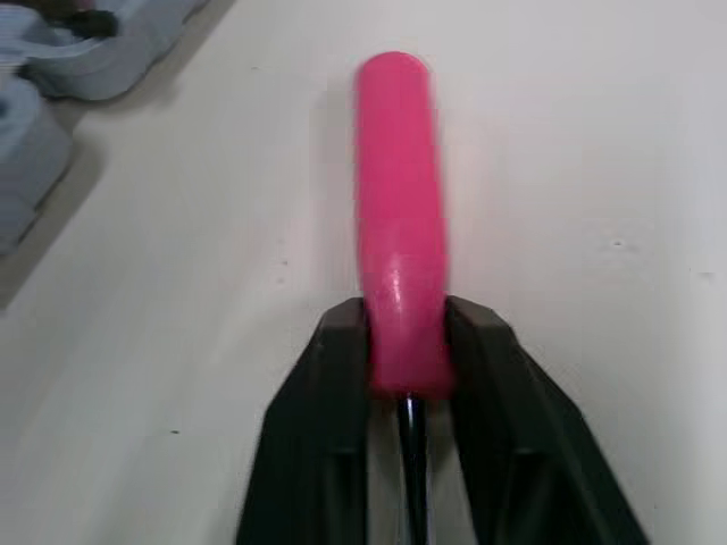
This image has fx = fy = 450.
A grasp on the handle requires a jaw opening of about 2 centimetres.
